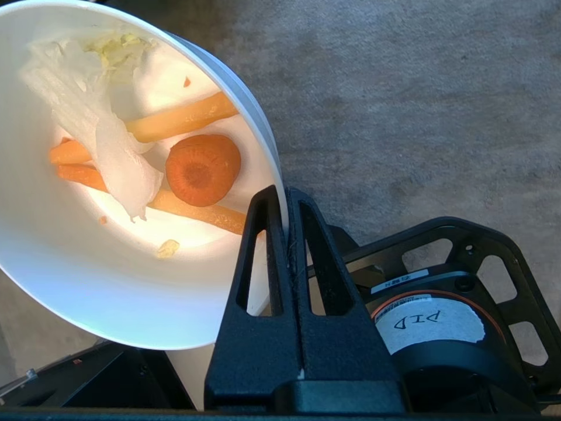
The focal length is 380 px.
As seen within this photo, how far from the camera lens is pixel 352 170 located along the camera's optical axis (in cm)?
79.2

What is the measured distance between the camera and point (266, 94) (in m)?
0.76

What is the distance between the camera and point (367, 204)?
80.9 cm

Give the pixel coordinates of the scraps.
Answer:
(203,170)

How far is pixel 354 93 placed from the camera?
2.424 ft

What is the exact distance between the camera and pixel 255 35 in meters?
0.72

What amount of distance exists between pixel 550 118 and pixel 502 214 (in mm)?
191

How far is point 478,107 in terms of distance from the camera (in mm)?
715

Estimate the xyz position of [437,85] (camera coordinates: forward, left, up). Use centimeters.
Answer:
(71.2, -28.7, 22.9)

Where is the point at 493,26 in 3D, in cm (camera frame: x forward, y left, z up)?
(65.4, -35.6, 30.9)

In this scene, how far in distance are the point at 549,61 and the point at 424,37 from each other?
0.20 meters

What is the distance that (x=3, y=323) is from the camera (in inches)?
44.01

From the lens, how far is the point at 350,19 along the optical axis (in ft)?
2.26

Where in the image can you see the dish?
(52, 258)

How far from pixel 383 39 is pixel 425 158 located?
240 mm

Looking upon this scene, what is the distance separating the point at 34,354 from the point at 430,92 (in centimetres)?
133.1
